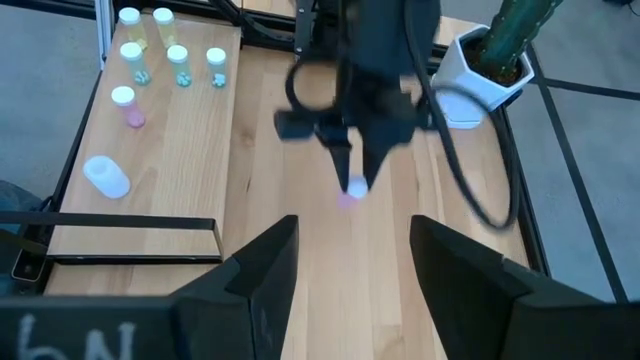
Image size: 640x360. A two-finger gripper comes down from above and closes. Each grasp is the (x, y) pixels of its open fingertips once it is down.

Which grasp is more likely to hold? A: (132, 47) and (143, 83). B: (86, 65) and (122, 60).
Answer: A

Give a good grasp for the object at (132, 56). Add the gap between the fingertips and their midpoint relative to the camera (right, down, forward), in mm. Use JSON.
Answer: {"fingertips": [[119, 69], [152, 62]], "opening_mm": 46, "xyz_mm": [-265, -162, 463]}

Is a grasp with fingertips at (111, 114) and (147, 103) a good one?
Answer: Yes

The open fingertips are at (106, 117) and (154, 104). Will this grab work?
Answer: Yes

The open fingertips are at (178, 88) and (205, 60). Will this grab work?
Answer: No

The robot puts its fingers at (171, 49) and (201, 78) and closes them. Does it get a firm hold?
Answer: Yes

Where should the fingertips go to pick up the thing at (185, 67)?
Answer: [[163, 68], [197, 65]]

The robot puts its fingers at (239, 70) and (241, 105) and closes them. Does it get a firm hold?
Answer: No

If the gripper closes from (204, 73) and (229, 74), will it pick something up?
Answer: Yes

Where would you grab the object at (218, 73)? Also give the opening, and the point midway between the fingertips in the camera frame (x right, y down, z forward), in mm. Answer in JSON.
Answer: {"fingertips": [[202, 70], [232, 71]], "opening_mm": 45, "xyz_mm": [-160, -167, 506]}

